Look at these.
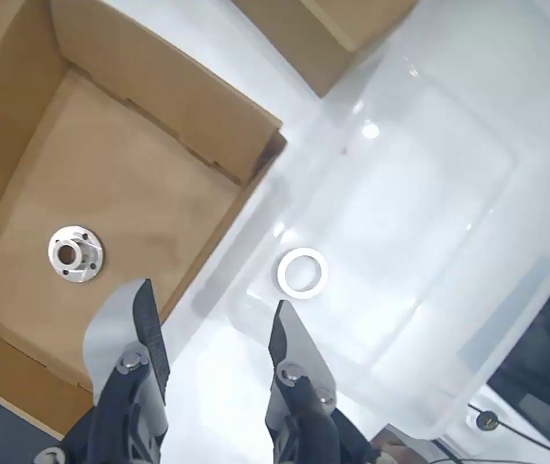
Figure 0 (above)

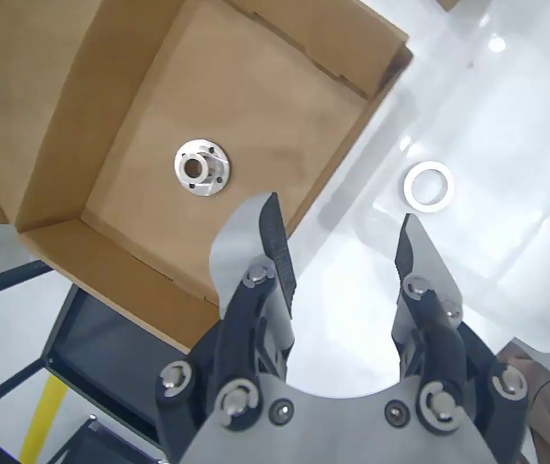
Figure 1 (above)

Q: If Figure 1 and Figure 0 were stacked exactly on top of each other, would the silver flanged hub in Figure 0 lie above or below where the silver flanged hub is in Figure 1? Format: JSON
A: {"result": "below"}
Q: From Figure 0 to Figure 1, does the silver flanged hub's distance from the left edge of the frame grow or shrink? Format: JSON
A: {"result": "grow"}
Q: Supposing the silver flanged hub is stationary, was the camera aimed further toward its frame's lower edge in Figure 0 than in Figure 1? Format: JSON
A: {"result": "no"}
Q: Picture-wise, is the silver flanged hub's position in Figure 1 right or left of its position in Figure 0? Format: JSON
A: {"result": "right"}
